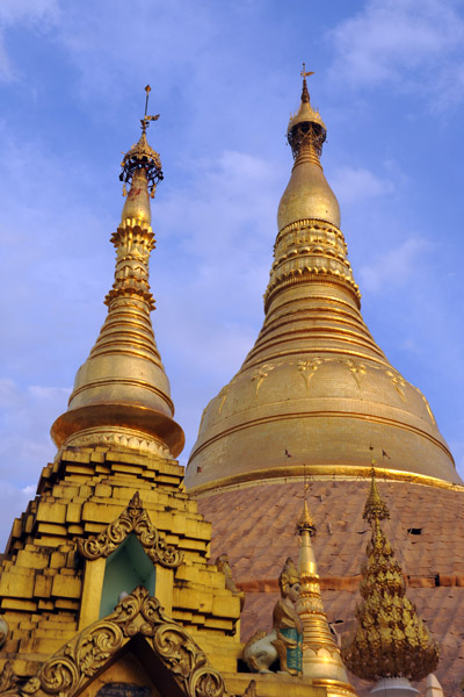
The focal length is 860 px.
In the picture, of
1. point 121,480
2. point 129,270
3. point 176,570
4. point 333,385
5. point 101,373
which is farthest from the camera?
point 333,385

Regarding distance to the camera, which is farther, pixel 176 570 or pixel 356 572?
pixel 356 572

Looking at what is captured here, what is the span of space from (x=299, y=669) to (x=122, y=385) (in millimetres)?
7112

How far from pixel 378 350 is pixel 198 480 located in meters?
6.56

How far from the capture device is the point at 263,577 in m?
13.1

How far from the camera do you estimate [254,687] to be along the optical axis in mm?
6328

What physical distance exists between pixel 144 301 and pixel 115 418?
3.73 meters

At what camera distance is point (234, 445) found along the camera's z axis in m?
20.4

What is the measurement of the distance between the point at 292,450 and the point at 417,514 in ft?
14.6

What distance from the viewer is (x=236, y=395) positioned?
21.7m

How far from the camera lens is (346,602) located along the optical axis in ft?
39.9

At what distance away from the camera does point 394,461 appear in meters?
19.0

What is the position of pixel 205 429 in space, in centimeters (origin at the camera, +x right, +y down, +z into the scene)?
(-68, 209, 2222)

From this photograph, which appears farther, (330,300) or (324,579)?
(330,300)

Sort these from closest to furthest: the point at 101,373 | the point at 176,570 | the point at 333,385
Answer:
the point at 176,570 < the point at 101,373 < the point at 333,385

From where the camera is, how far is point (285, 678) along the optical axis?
7062 millimetres

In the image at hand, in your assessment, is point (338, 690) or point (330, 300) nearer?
point (338, 690)

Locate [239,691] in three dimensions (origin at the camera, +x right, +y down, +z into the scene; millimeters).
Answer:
(61, 2758, 6887)

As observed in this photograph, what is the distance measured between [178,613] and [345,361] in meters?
12.9

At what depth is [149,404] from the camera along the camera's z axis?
528 inches

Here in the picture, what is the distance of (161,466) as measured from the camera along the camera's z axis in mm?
11711

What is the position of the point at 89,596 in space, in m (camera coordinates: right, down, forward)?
(-1.39, 2.42, 8.36)

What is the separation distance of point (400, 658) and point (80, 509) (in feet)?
14.4
